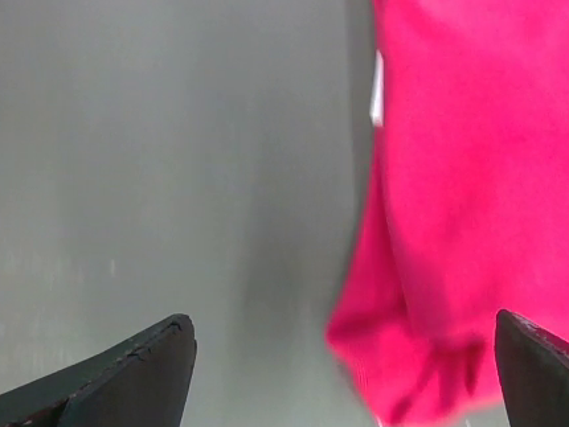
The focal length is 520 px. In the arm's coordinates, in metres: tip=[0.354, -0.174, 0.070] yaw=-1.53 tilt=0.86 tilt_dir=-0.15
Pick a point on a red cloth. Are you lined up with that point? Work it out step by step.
Red cloth: at (563, 180)
Where the gripper would land if lowered straight down: (315, 306)
Gap right in the picture ≈ 0.083 m
Gap up in the picture ≈ 0.047 m
Picture right, in the arm's axes = (cos(yaw), sin(yaw)) = (cos(-1.53), sin(-1.53)) = (0.041, -0.999)
Picture up, in the arm's axes = (-sin(yaw), cos(yaw)) = (0.999, 0.041)
Move = gap right * picture right + gap up * picture up = 0.083 * (0.041, -0.999) + 0.047 * (0.999, 0.041) = (0.050, -0.081) m
Target = tip + move = (0.354, -0.174) + (0.050, -0.081) = (0.404, -0.255) m
Length of the move = sqrt(0.050^2 + (-0.081)^2) = 0.095 m
Lined up (within 0.02 m)? 0.095 >= 0.02, so no
